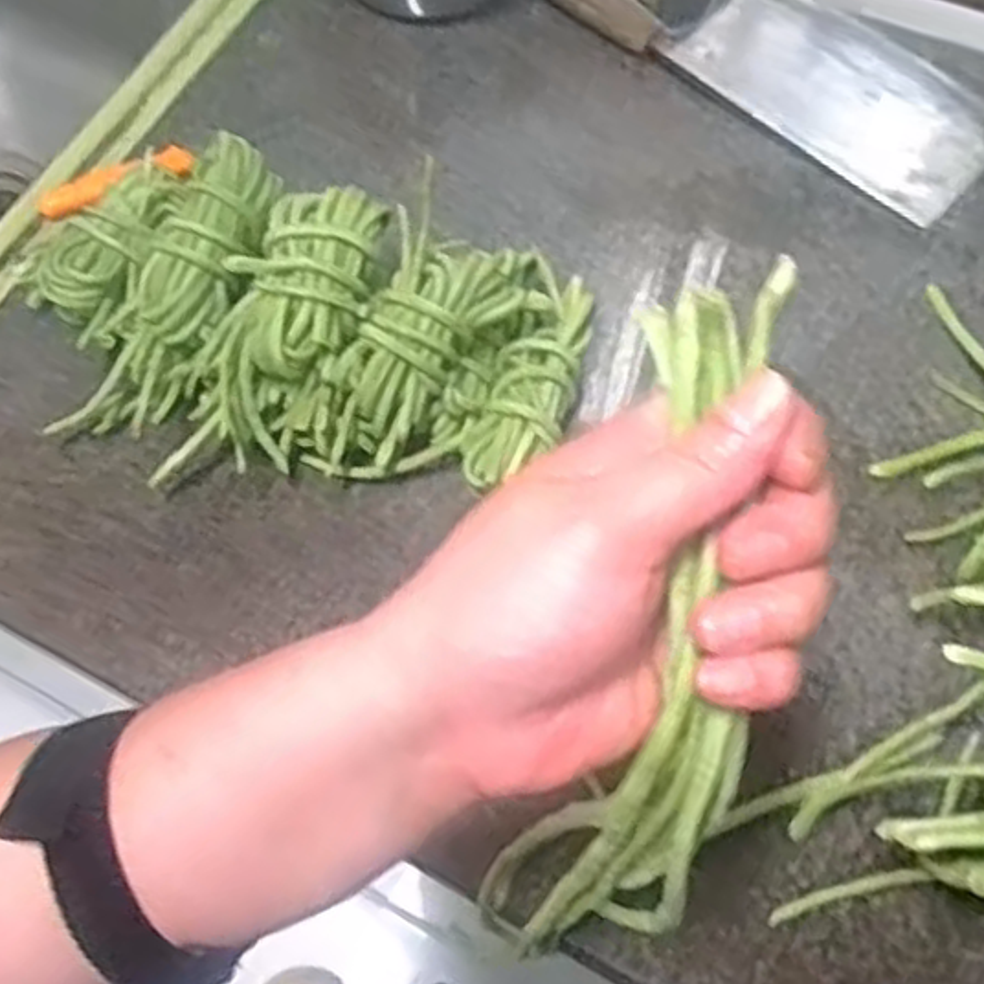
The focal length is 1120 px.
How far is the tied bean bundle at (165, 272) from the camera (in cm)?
58.8
